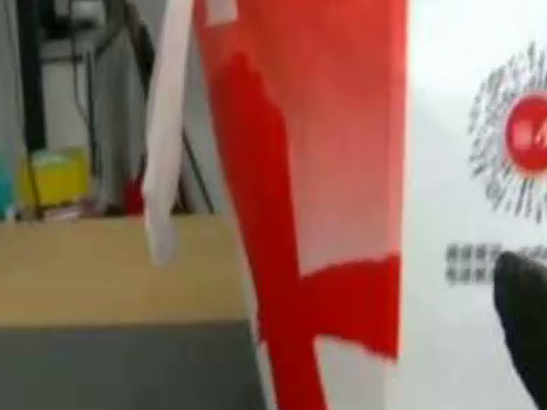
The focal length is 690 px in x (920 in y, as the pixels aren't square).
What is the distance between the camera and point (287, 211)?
11.11 inches

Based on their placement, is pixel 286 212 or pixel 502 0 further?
pixel 286 212

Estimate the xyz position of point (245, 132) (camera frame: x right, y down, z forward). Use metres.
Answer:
(-0.013, -0.023, 0.302)

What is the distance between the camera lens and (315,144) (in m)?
0.267

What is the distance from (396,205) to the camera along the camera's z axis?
0.817 ft

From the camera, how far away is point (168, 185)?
32.2cm

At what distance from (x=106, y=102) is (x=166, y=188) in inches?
89.67

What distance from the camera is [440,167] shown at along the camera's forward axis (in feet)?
0.810

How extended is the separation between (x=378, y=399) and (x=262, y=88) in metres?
0.103

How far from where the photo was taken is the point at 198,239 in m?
0.798

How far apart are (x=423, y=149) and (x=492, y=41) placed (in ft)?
0.109

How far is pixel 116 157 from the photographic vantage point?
2.776 m

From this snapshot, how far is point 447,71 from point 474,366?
78 millimetres

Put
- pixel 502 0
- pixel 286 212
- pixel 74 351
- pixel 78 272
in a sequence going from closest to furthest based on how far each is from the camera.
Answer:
1. pixel 502 0
2. pixel 286 212
3. pixel 74 351
4. pixel 78 272

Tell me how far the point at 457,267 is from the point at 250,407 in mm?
279

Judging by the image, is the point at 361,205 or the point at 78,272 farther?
the point at 78,272

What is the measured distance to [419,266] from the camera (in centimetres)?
25.1

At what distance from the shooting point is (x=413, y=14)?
0.242 m

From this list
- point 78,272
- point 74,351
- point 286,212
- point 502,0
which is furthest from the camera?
point 78,272

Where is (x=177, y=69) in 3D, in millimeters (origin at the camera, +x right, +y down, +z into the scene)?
(-43, -45, 307)

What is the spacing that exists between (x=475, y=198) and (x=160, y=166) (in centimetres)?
13.8

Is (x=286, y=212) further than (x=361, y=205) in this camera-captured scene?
Yes

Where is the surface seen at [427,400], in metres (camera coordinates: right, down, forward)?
(0.054, 0.053, 0.257)
